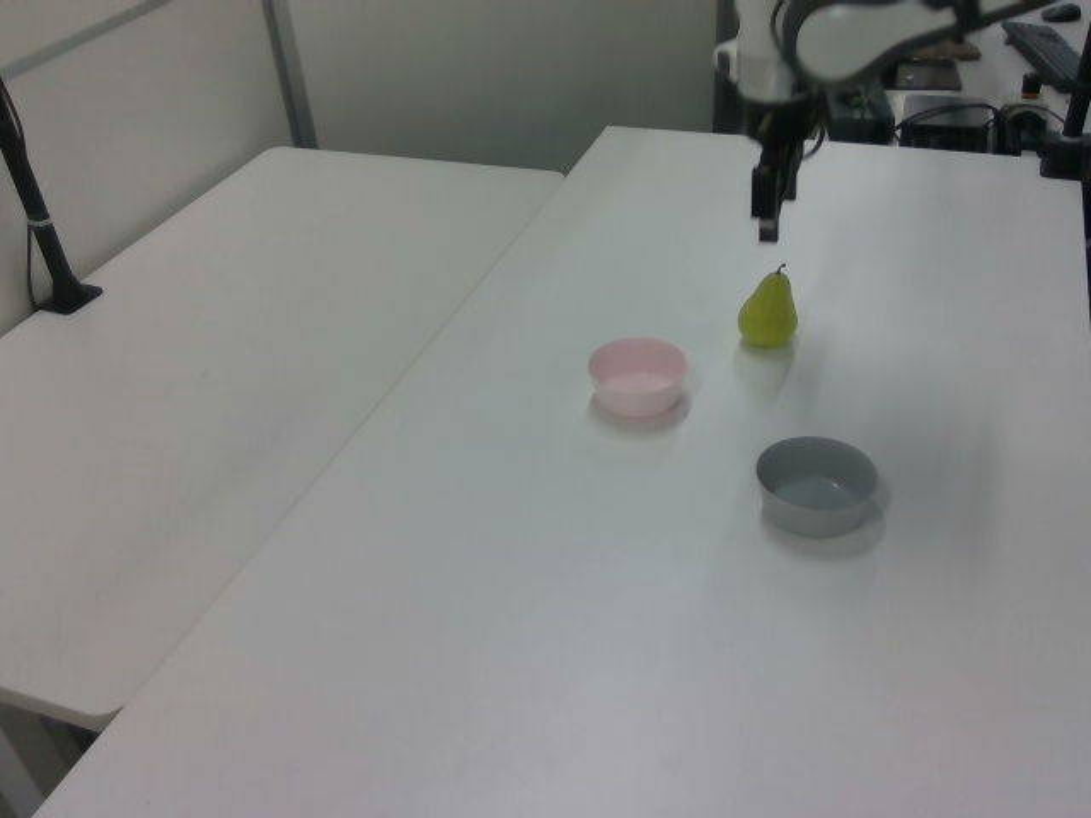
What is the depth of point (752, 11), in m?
1.02
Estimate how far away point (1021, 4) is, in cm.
85.5
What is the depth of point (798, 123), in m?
1.10
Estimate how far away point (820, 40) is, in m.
0.92
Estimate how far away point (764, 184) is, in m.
1.11
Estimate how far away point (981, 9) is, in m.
0.87
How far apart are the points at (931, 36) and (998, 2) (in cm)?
5.7
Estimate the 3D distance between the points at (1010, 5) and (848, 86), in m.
0.15
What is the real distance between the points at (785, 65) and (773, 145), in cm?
9.3
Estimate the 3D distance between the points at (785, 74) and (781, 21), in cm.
5.5
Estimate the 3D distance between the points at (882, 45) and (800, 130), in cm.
20.1
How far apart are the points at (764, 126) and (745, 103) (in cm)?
3.3
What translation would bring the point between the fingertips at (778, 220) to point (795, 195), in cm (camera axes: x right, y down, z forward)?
2.5, -3.4, 1.9
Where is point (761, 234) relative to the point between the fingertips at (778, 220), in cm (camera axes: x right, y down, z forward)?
-2.8, 2.2, -3.6
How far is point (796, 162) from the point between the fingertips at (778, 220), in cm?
6.9
